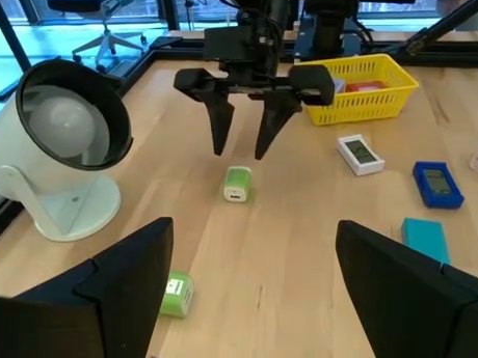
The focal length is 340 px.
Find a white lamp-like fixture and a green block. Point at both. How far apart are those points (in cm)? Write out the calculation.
White lamp-like fixture: at (58, 136), depth ~ 30.7 cm
Green block: at (179, 294), depth ~ 28.9 cm
Difference across the image ~ 17.8 cm
Depth difference = 30.7 - 28.9 = 1.8 cm
Total distance = sqrt(difference across the image**2 + depth difference**2) = sqrt(17.8**2 + 1.8**2) = 17.9 cm
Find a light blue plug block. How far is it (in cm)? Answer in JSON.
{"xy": [423, 238], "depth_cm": 32.6}
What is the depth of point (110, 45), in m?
2.983
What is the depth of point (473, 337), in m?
0.055
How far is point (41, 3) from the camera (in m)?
3.519
